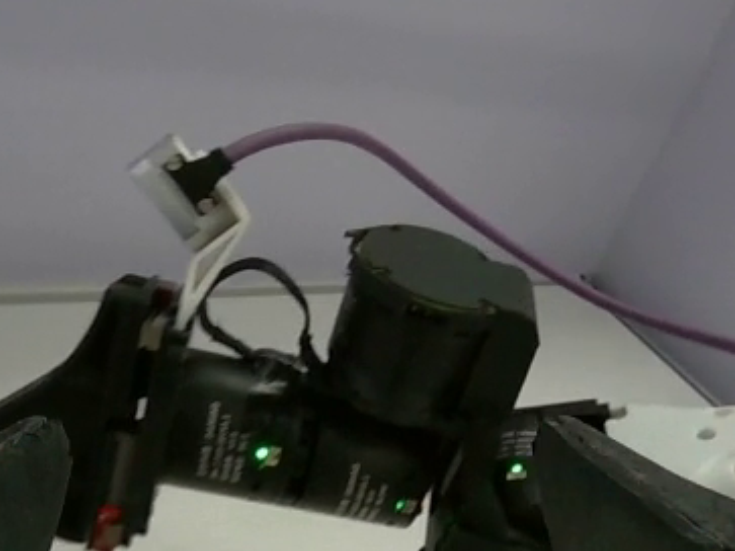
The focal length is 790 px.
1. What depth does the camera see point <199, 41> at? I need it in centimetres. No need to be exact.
71 centimetres
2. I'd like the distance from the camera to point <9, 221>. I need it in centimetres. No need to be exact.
72 centimetres
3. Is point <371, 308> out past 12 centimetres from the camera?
yes
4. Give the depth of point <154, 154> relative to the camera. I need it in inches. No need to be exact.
11 inches
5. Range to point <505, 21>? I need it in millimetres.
851 millimetres
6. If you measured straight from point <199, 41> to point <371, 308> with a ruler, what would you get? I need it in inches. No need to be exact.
20 inches
